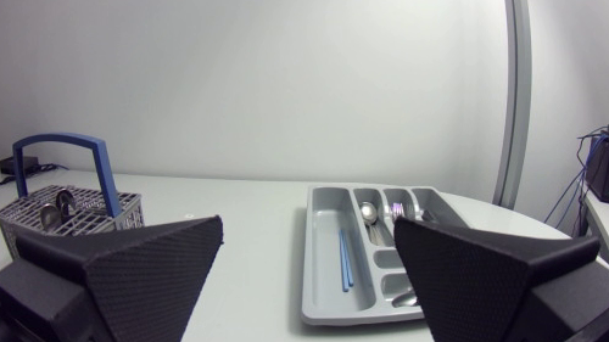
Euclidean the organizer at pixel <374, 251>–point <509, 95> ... 22.0 in
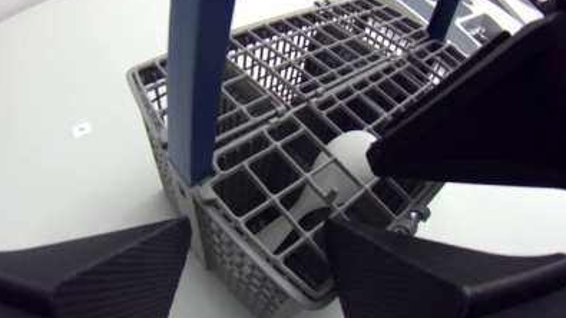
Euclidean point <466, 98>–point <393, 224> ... 2.3 in
